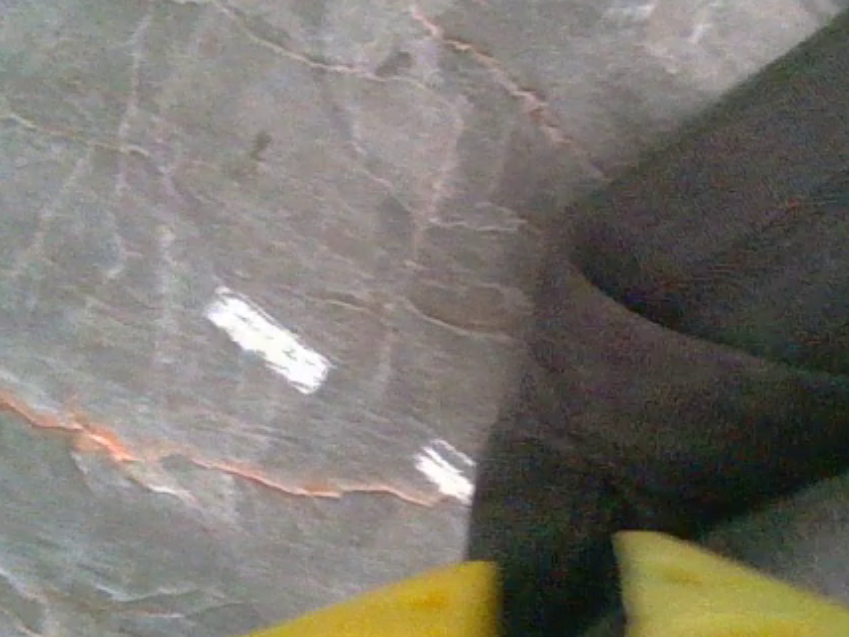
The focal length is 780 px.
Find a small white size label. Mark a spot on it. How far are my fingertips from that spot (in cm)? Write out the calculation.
Where the fingertips would meet: pixel (551, 576), depth ≈ 9.4 cm
Small white size label: pixel (231, 314), depth ≈ 12.2 cm
Ahead = object depth - fingertip depth = 12.2 - 9.4 = 2.8 cm
Right of the fingertips ≈ -5.0 cm
Down from the fingertips ≈ -3.1 cm
Distance = √(ahead² + right² + down²) = √(2.8² + (-5.0)² + (-3.1)²) = 6.5 cm
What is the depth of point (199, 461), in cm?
12.9
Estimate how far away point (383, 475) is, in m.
0.13
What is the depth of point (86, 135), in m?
0.11
